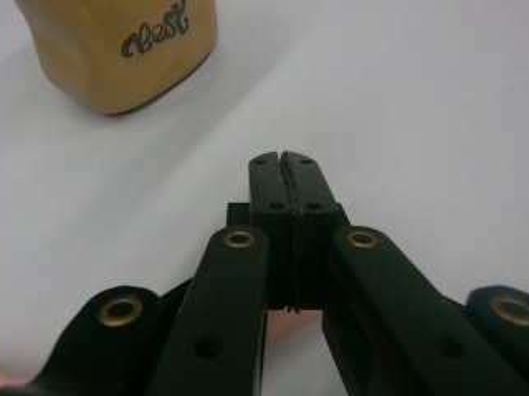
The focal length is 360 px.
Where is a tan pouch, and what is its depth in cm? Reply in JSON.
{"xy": [121, 47], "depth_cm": 13.9}
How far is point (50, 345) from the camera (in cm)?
12.4
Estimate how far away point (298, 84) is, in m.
0.170
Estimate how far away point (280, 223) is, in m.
0.084
